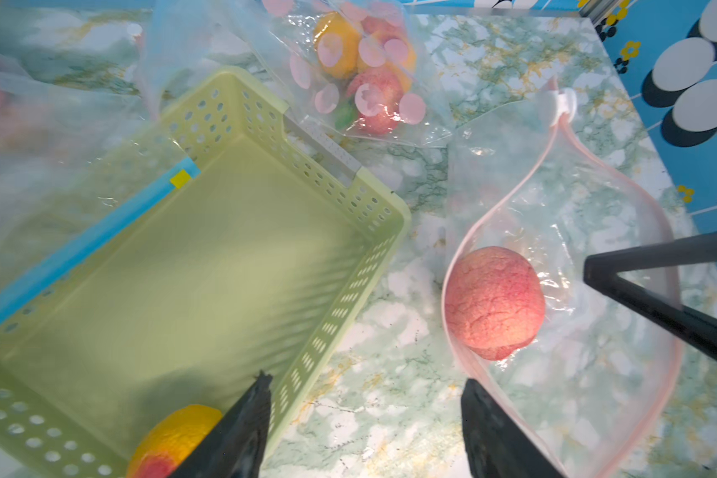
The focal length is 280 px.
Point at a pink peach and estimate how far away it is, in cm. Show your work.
Pixel: (495, 301)
Endpoints: (470, 349), (519, 254)
Size in the image = sqrt((519 - 470)^2 + (349 - 254)^2) = 107 px
Real size ≈ 8.9 cm
Distance from the camera = focal length * real size / size in the image = 280 * 8.9 / 107 = 23.3 cm
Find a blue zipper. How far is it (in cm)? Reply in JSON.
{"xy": [78, 242], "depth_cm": 21.0}
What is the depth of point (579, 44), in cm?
53.5
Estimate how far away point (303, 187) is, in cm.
32.5
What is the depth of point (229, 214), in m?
0.297
